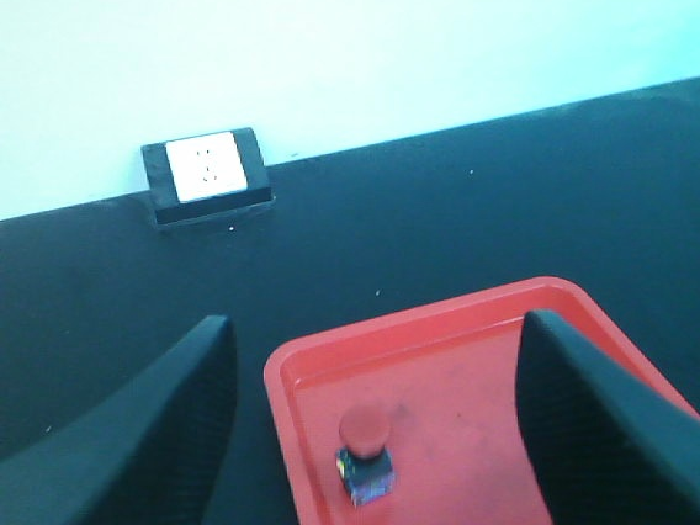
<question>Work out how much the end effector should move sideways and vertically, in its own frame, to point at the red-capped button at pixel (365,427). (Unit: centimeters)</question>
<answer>It's 1.0 centimeters left and 24.2 centimeters down.</answer>
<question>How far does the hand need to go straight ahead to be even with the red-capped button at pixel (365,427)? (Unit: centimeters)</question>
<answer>The red-capped button at pixel (365,427): 25.2 centimeters.</answer>
